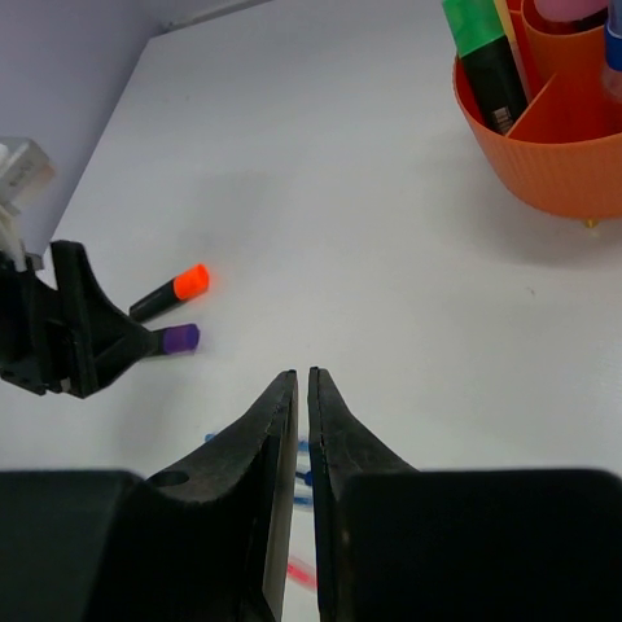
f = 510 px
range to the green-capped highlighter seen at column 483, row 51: 0.278 metres.
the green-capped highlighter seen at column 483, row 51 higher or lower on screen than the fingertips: Higher.
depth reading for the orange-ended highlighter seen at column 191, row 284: 0.491 metres.
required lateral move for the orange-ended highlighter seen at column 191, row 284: Left.
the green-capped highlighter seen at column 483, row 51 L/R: Right.
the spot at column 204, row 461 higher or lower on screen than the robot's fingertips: Lower.
